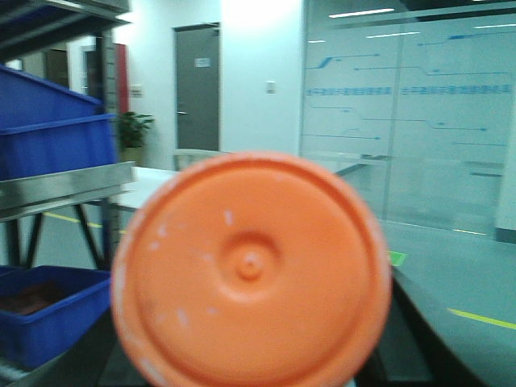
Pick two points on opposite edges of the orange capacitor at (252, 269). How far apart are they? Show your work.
Actual size ≈ 5.2 cm
Endpoints: (113, 269), (389, 269)
Size in the image = 389 - 113 = 276 px
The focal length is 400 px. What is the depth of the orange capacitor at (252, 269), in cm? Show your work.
Depth = focal length · actual size / size in the image = 400 · 5.2 / 276 = 7.5 cm
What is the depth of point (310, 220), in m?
0.078
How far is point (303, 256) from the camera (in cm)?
7.6
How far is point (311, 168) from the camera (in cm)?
8.2
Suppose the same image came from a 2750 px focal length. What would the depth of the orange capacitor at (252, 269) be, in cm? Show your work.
Depth = focal length · actual size / size in the image = 2750 · 5.2 / 276 = 51.8 cm
